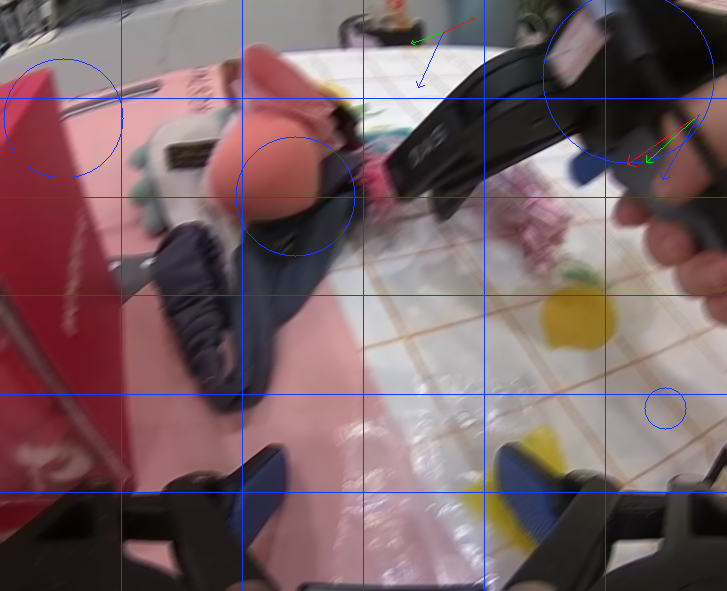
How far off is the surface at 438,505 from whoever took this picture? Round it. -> 0.16 m
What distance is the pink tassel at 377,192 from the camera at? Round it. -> 0.24 m
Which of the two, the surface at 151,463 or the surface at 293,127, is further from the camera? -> The surface at 293,127
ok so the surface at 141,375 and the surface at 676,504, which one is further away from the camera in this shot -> The surface at 141,375
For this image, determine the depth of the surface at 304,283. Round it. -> 0.22 m
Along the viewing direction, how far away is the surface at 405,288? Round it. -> 0.22 m
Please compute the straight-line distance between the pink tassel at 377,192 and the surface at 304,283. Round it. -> 0.06 m
